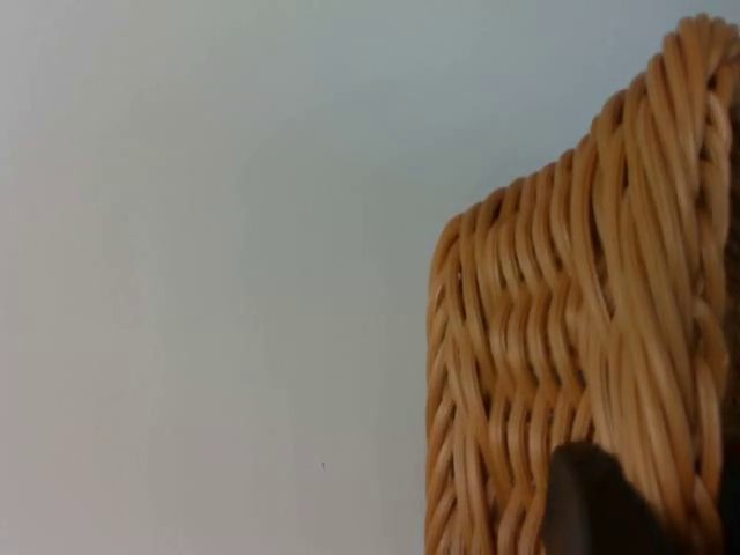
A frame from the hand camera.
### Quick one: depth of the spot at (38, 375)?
23.6 cm

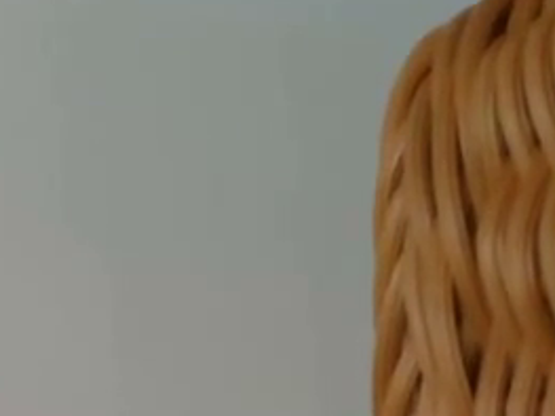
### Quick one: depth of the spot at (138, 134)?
32.2 cm

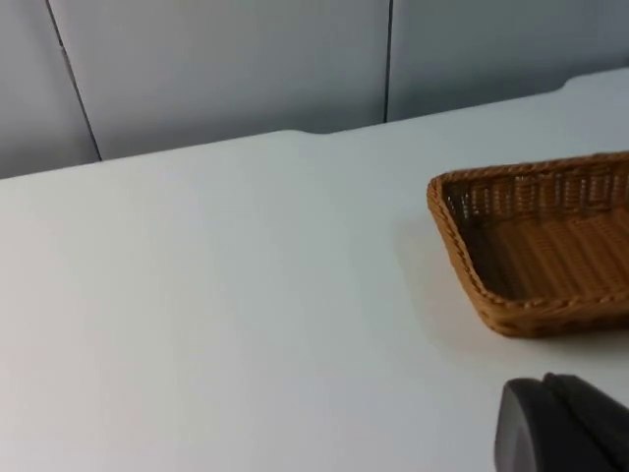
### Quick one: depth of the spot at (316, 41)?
76.8 cm

